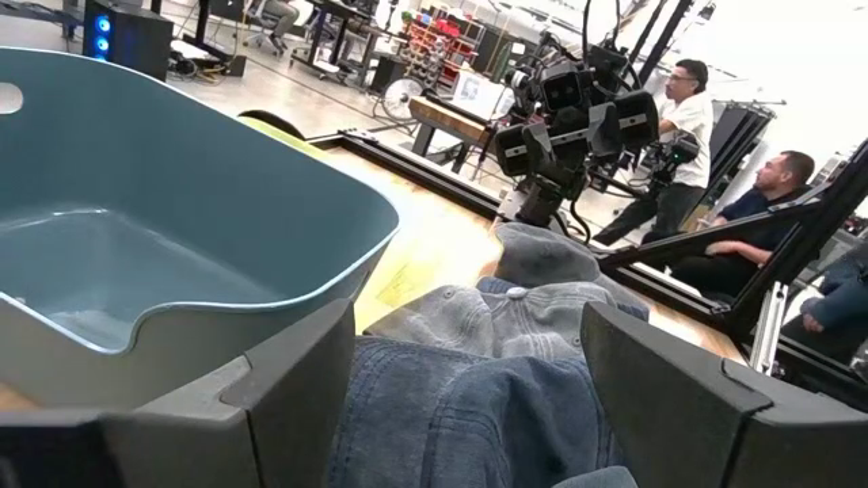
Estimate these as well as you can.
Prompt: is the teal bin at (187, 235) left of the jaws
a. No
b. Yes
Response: b

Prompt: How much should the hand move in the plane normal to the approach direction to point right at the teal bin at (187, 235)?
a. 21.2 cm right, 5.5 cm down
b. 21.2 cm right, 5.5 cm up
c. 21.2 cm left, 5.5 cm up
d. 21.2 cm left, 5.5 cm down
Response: d

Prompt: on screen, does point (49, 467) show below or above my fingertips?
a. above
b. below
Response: b

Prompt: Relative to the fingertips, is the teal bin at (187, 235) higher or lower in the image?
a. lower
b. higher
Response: b

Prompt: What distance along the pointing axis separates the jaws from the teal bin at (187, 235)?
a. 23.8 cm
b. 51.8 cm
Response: a

